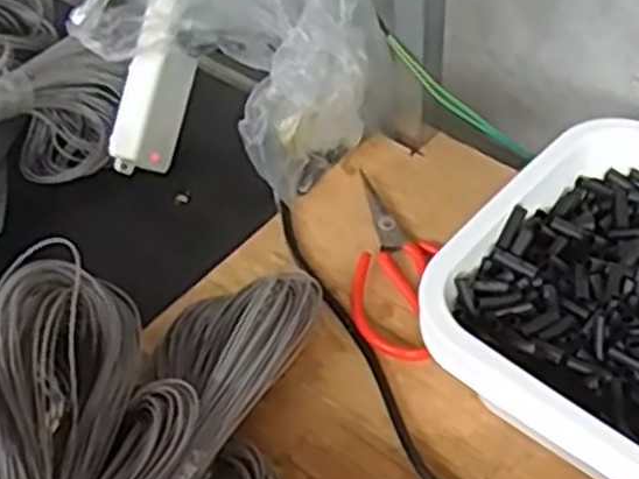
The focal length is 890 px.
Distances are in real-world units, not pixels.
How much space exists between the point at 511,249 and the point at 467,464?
12.4 cm

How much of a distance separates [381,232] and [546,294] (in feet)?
0.50

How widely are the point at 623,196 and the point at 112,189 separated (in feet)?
1.37

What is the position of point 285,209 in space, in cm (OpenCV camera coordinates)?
(-2.2, -2.0, 62.8)

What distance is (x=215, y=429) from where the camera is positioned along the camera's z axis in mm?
477

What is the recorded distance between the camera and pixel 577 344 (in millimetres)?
458

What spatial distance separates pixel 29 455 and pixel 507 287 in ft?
0.84

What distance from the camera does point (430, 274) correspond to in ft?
1.54

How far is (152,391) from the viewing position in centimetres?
47.6

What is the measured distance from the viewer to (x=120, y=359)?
1.599 feet

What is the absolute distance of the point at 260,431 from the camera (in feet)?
1.69

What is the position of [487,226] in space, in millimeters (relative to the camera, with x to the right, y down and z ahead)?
(94, -7, 492)

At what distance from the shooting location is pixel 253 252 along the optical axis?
611 mm

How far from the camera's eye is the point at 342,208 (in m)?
0.64

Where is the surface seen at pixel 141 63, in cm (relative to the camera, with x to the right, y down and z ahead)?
(-13.0, -13.0, 70.3)

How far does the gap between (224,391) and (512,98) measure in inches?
13.85

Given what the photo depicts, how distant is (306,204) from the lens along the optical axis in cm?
63.4
